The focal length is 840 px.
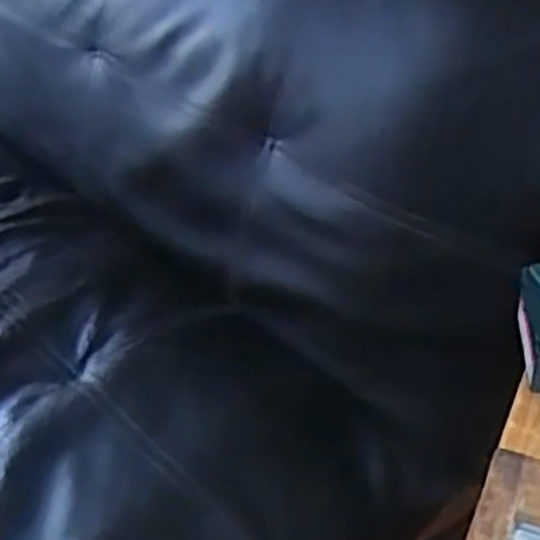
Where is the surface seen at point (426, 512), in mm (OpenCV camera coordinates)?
(145, 223, 787)

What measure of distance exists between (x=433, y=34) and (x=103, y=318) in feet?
1.690

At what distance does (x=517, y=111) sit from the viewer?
738 millimetres

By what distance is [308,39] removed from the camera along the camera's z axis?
0.997 metres

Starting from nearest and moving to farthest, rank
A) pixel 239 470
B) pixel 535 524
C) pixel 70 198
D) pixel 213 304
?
pixel 535 524
pixel 239 470
pixel 213 304
pixel 70 198

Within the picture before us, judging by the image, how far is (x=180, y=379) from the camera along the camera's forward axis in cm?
93.6

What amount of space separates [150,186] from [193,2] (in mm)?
260

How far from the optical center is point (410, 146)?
844mm

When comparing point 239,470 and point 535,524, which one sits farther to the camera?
point 239,470

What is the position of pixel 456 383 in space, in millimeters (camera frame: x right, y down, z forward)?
(183, 112, 824)

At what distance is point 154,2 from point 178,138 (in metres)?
0.192

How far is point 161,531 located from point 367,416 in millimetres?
230

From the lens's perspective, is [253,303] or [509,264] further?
[253,303]

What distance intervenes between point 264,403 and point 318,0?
47.0cm

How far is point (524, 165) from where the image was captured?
753mm

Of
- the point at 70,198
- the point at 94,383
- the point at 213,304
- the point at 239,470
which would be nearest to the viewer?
the point at 239,470

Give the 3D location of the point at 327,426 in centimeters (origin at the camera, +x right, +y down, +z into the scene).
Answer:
(5.9, 15.9, 86.7)

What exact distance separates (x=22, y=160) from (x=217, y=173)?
53.3 cm

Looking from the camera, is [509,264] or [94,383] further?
[94,383]

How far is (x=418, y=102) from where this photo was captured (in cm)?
85.1

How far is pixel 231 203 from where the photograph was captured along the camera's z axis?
1040mm

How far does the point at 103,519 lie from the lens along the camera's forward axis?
797 mm

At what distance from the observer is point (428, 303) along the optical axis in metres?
0.840
